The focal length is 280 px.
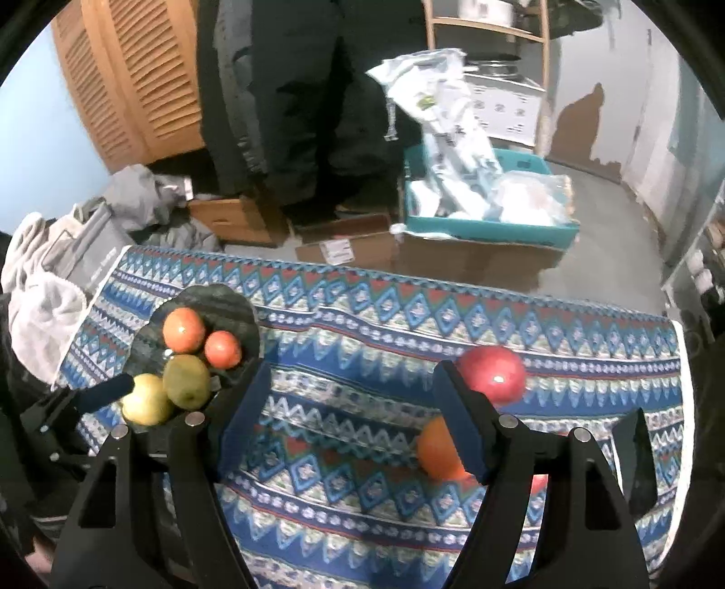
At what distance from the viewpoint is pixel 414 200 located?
1.748 ft

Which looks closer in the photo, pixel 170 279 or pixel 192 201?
pixel 170 279

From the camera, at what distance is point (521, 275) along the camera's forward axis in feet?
1.687

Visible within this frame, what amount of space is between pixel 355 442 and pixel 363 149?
542mm

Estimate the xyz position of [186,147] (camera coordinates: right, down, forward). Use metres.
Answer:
(-0.495, -0.440, 0.651)

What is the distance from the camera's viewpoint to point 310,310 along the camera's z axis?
13.65 inches

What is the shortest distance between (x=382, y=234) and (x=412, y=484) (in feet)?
1.936

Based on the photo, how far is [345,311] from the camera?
12.29 inches

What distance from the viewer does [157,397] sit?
26.3cm

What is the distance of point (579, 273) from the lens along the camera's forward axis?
2.397 feet

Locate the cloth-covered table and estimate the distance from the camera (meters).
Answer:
[362,316], 0.319 meters

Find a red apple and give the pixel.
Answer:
[491, 374]

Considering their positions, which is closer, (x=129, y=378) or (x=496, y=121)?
(x=129, y=378)

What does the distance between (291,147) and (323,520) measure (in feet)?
1.904

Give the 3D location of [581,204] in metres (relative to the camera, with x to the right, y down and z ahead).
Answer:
(1.093, -0.422, 0.939)

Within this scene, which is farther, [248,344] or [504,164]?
[504,164]

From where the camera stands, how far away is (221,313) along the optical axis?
370mm

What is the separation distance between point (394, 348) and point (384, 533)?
20.2cm

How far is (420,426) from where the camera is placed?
256 mm
